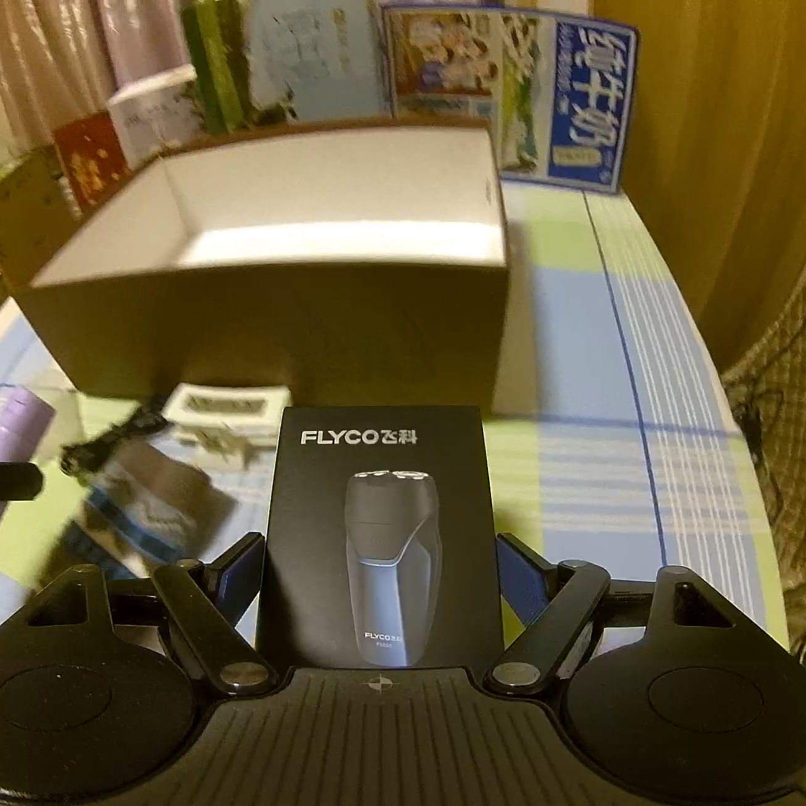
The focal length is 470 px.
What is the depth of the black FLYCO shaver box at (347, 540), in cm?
14.1
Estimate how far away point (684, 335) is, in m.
0.32
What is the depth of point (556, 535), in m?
0.24
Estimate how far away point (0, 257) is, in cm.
83.7
